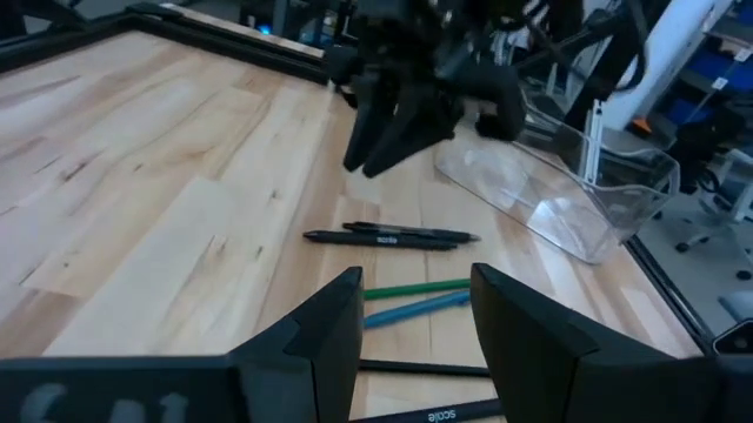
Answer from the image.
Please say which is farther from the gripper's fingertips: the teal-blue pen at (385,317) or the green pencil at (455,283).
green pencil
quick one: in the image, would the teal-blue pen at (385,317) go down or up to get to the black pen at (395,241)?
up
